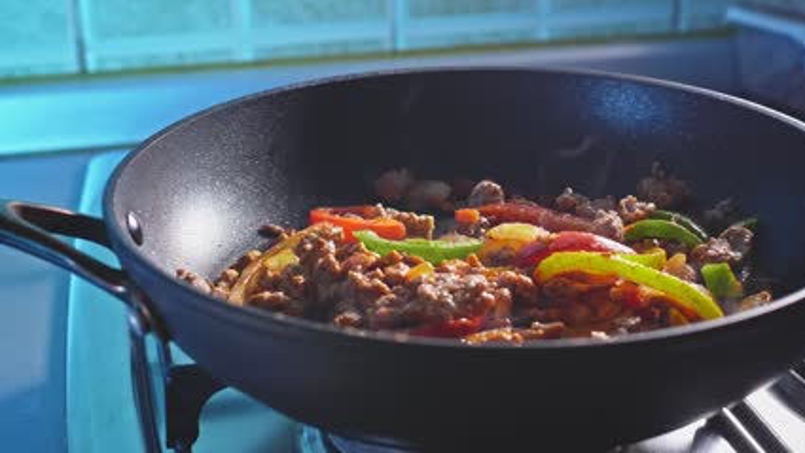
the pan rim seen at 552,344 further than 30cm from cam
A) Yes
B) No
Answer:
A
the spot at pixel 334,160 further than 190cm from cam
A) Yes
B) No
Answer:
B
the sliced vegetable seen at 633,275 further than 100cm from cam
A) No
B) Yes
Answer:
A
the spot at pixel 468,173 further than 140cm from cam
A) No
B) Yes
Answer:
A
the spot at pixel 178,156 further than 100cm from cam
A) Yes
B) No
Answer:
B
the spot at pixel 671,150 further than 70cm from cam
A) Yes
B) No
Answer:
A
